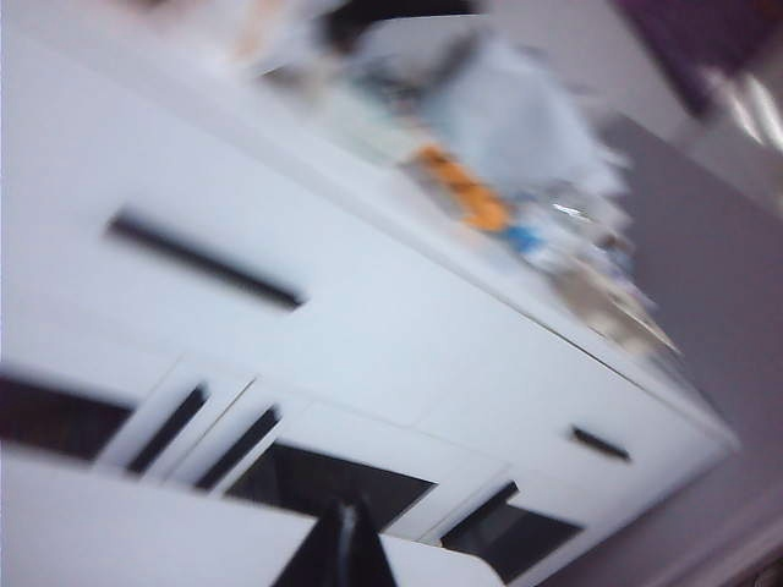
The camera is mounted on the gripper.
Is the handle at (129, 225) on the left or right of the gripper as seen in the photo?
Easy: left.
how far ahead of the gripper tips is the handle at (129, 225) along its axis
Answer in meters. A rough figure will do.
0.27 m.
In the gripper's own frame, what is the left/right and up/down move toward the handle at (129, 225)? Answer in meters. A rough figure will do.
Go 0.17 m to the left and 0.06 m down.
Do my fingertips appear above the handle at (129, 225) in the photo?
No.
